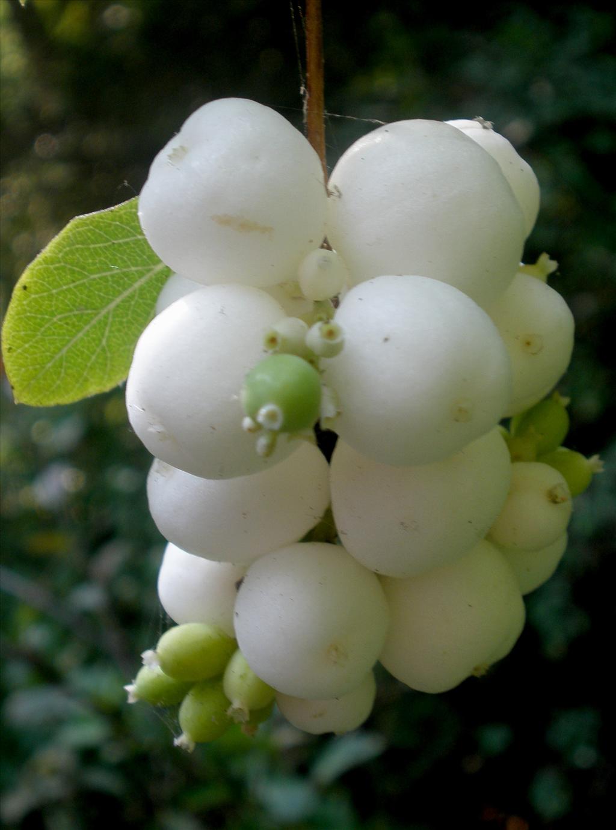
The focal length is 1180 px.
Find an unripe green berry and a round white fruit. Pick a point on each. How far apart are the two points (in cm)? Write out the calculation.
Unripe green berry: at (283, 393), depth ≈ 6.3 cm
Round white fruit: at (426, 209), depth ≈ 7.6 cm
Difference in the image plane ≈ 1.5 cm
Depth difference = 7.6 − 6.3 = 1.3 cm
Straight-line distance = √(difference in the image plane² + depth difference²) = √(1.5² + 1.3²) = 2.0 cm
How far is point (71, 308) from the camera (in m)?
0.094
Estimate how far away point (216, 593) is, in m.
0.090
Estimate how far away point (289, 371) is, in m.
0.064
